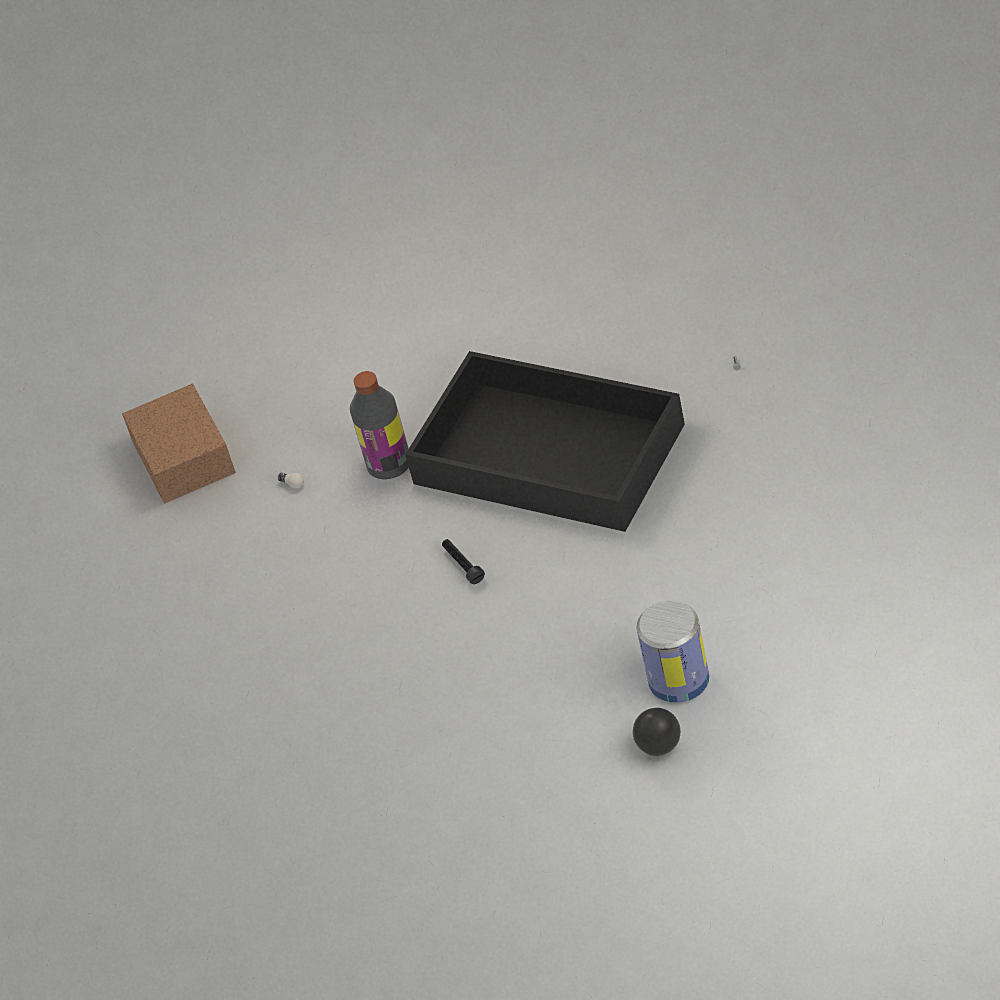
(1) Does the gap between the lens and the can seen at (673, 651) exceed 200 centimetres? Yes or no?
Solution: Yes
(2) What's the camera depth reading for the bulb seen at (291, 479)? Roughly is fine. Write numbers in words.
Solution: Four hundred twelve centimetres
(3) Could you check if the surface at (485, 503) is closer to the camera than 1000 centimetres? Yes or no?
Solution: Yes
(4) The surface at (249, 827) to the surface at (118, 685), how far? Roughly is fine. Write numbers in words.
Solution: Thirty-one centimetres
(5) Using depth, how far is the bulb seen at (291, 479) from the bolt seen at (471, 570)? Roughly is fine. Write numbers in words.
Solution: Thirty-one centimetres
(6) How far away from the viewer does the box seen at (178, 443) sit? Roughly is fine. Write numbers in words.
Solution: Four hundred fifteen centimetres
